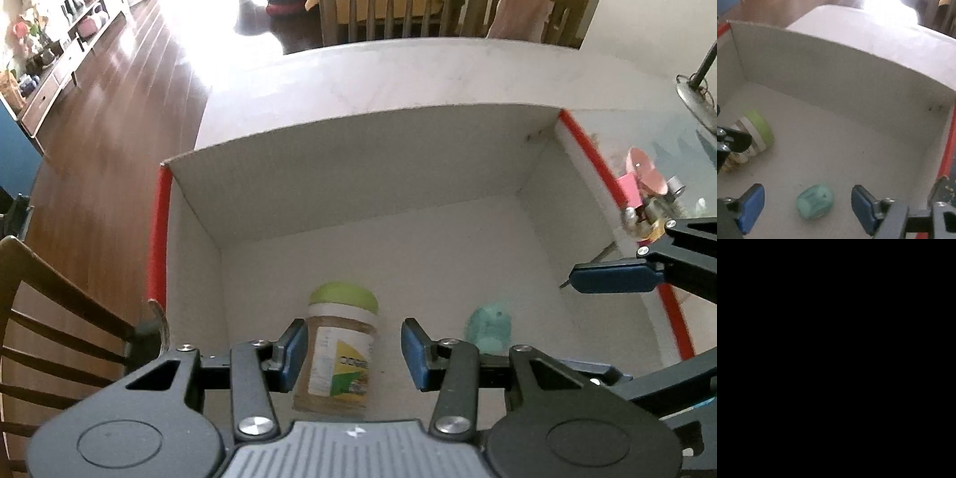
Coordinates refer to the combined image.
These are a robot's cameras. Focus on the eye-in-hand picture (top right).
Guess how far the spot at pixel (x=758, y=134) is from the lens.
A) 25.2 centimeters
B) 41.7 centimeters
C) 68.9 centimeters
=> A
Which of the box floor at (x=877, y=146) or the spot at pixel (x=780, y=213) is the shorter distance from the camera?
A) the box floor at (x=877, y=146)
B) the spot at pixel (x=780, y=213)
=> B
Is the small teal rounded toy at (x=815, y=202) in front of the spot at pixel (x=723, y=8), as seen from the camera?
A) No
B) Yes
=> B
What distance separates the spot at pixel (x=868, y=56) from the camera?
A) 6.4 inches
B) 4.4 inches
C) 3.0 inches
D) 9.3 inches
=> D
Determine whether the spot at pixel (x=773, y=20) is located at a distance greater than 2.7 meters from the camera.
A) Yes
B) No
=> B
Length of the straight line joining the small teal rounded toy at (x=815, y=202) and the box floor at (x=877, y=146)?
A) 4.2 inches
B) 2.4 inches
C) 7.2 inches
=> A
